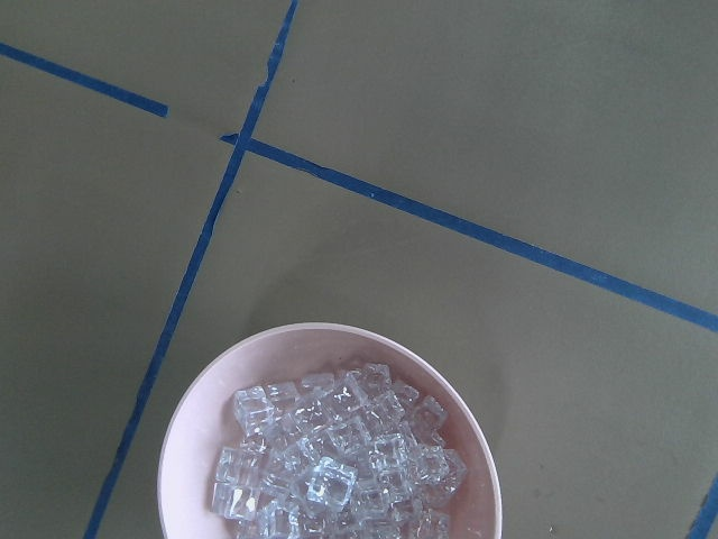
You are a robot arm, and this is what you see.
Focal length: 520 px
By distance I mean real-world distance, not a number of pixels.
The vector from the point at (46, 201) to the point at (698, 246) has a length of five hundred five millimetres.
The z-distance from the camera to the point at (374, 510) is three hundred twenty-eight millimetres.
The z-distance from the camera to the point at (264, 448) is three hundred fifty-seven millimetres.
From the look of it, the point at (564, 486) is three hundred fifty-seven millimetres from the camera.
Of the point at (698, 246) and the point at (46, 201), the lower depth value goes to the point at (698, 246).
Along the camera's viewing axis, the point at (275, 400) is three hundred sixty-five millimetres out.
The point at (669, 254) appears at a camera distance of three hundred forty-seven millimetres.
